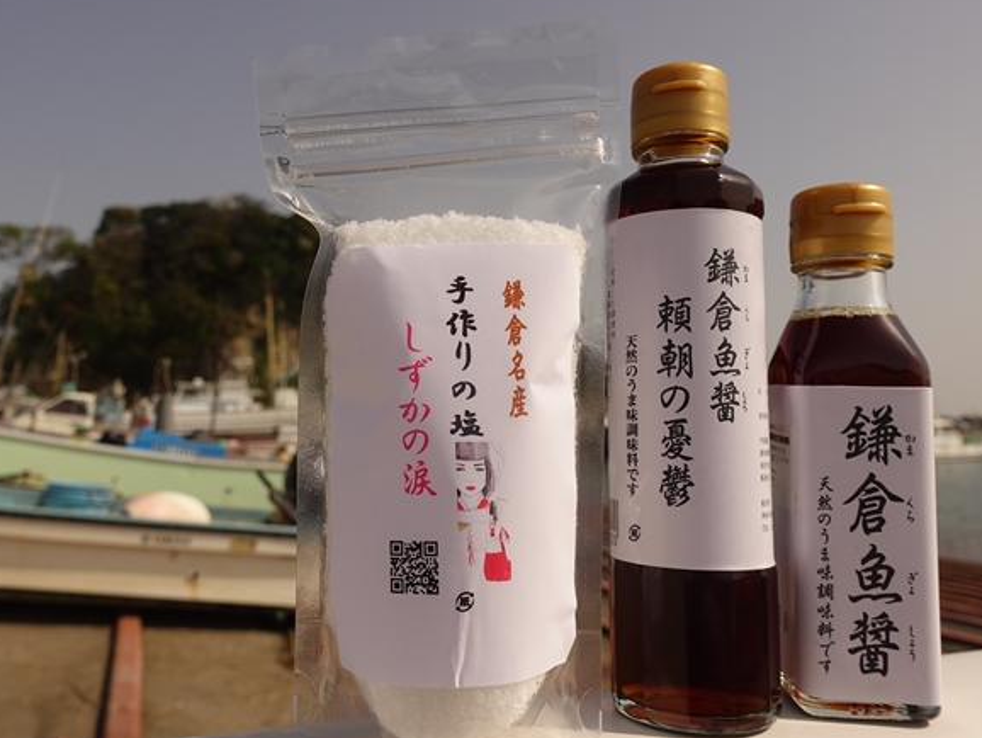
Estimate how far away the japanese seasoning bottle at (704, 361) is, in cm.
26.0
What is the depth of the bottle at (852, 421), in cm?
26.4
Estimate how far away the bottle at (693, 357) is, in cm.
26.0
